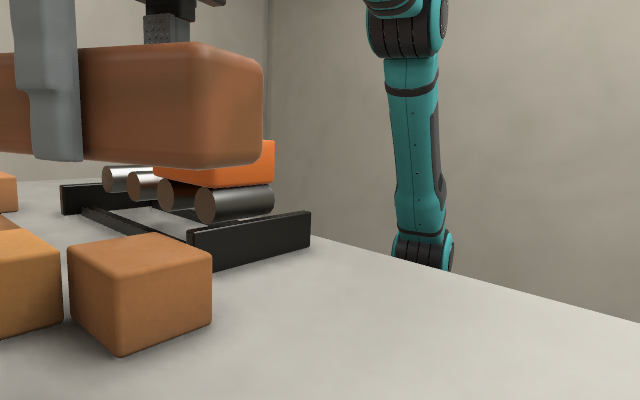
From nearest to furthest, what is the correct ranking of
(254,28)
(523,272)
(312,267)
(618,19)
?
(312,267) → (618,19) → (523,272) → (254,28)

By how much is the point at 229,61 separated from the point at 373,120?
2.072 meters

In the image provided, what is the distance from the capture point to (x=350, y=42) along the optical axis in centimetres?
222.6

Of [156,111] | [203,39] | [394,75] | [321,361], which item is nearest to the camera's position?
[156,111]

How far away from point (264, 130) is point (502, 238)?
163.9 centimetres

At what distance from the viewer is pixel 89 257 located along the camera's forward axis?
29.2cm

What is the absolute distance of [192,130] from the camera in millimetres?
155

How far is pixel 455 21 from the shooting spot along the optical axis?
184.3 cm

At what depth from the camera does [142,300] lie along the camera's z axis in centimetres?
27.6

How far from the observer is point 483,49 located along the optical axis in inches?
69.90

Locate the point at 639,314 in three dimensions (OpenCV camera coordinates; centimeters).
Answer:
(118.2, 42.3, 150.5)

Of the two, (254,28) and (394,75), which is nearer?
(394,75)

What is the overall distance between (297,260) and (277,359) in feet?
0.716

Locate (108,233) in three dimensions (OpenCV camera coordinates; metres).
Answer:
(-0.299, 0.047, 0.575)

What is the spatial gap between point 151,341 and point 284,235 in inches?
9.60

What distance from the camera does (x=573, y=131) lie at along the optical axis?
1586 millimetres

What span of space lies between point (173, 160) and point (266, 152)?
34.8 cm

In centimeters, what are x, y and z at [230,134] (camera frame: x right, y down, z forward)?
(-3.7, -2.7, 16.9)

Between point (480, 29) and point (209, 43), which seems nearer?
point (480, 29)

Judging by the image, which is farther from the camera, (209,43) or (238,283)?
(209,43)

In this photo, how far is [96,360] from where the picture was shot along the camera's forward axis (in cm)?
27.0

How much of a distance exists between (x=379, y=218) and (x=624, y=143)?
1.115 m

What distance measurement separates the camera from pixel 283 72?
2.580 metres
